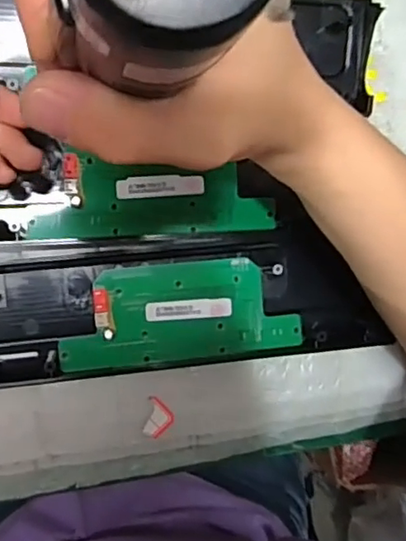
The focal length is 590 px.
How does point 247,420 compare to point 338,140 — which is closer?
point 338,140

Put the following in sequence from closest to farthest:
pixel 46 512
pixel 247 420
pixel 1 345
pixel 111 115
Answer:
pixel 111 115, pixel 1 345, pixel 247 420, pixel 46 512

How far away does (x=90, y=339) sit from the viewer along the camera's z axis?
0.32 meters

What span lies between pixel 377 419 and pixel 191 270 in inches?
6.08

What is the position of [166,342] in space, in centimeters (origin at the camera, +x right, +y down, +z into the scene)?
(-2.1, 4.1, 32.9)

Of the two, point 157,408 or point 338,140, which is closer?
point 338,140

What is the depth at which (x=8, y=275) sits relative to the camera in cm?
31.8

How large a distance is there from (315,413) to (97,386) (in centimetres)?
13.5

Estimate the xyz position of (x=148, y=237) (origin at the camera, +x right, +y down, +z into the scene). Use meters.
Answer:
(-0.031, -0.018, 0.334)

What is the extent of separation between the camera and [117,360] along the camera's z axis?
1.056 feet

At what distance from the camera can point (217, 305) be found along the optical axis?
33.5cm

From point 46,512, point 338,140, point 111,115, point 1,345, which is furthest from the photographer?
point 46,512

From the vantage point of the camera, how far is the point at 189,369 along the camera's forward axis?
341 mm

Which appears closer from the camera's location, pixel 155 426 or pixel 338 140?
pixel 338 140

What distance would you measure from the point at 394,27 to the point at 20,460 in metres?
0.34

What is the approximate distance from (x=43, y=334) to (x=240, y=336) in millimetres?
111

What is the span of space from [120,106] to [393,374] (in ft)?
0.93

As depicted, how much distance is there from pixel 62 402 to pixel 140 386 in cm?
4.6

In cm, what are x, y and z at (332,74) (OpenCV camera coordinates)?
(7.6, -11.5, 36.1)

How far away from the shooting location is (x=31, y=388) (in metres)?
0.32

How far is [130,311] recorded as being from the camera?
1.063 ft

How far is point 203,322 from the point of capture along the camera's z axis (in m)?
0.33

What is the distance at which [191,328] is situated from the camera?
33.2 cm
